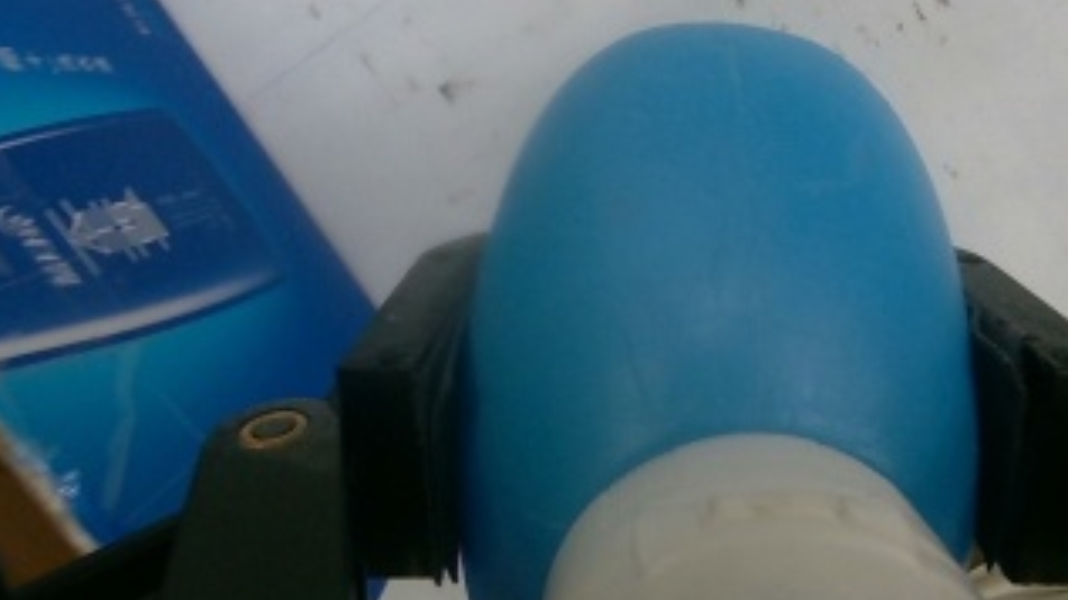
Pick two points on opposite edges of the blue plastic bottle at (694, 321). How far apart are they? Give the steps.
Physical size ≈ 5.7 cm
Edges: (469, 345), (958, 293)
Size in the image = √((958 − 469)² + (345 − 293)²) = 492 px
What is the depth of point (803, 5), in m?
0.283
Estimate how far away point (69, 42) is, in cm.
21.3
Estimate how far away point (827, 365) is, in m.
0.073
